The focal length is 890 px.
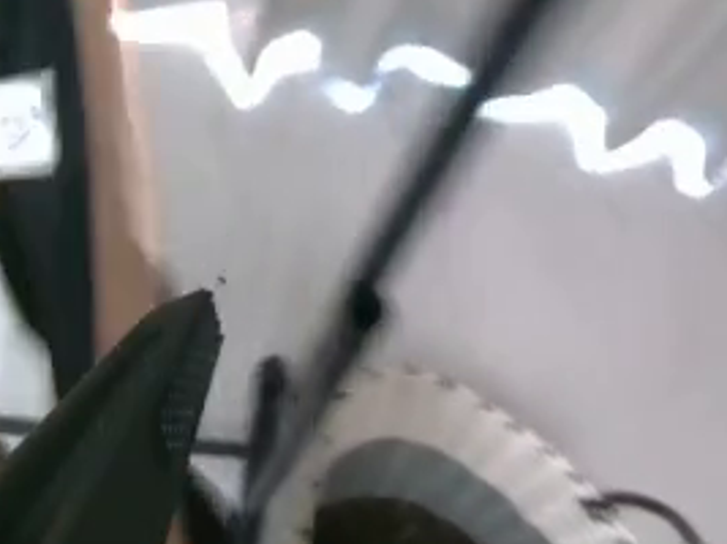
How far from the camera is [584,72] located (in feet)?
4.532

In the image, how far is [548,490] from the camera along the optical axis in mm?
826

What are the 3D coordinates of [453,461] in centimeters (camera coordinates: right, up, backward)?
(9.4, -19.8, -91.2)

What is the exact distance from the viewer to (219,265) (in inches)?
49.87

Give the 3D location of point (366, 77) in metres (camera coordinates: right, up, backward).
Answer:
(0.008, 0.302, -1.405)

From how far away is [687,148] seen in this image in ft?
4.988

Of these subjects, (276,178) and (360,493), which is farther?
(276,178)

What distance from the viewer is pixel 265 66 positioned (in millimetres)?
1375

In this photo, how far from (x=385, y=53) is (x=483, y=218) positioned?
11.52 inches

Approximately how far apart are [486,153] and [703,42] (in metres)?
0.377

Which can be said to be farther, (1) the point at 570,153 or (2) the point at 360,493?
(1) the point at 570,153

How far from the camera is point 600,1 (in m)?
1.233

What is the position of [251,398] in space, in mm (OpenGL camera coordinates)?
(-148, -171, -1207)

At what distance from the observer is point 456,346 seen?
51.72 inches

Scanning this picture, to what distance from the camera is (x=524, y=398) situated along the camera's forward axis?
1312mm

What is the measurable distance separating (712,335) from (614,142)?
372 mm

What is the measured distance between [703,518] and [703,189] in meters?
0.578

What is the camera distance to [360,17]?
1303mm

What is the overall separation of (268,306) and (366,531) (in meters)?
0.360

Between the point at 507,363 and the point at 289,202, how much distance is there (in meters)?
0.402
